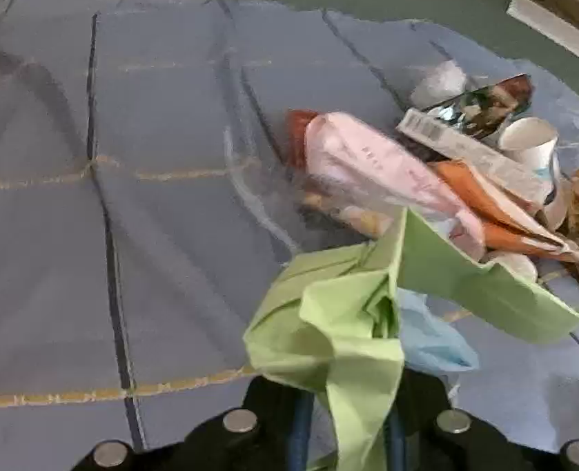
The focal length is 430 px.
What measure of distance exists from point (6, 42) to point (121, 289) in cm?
35.5

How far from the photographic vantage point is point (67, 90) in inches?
12.73

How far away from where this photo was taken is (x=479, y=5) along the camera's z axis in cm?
84.4

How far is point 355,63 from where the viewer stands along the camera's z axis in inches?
18.14

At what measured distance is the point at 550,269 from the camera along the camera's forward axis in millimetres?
315

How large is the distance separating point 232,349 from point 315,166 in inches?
4.98

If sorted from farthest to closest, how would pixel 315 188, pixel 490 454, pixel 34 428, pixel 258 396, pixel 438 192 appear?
pixel 315 188 > pixel 438 192 > pixel 34 428 > pixel 258 396 > pixel 490 454

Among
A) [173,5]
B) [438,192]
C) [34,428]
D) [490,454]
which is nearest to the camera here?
[490,454]

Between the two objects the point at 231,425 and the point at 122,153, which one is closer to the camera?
the point at 231,425

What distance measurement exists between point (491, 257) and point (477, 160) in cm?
7.7

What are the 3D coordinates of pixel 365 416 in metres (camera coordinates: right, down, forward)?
(0.015, 0.038, 0.082)

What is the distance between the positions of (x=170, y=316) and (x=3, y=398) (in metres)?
0.110

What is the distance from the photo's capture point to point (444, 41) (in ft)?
1.891

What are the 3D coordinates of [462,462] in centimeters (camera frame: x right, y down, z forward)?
(3.0, 4.2, 6.5)

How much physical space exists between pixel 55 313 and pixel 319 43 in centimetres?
41.7

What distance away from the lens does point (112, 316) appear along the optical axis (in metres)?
0.221

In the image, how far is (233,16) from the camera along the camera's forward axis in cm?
47.6

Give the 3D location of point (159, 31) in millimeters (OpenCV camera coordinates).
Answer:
(-151, -226, 421)

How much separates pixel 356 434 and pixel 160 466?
0.137 ft

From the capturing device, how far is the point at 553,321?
0.360ft

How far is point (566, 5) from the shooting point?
4.100 feet

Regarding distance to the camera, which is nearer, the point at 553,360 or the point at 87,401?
the point at 87,401

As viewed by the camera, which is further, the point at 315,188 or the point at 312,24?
the point at 312,24
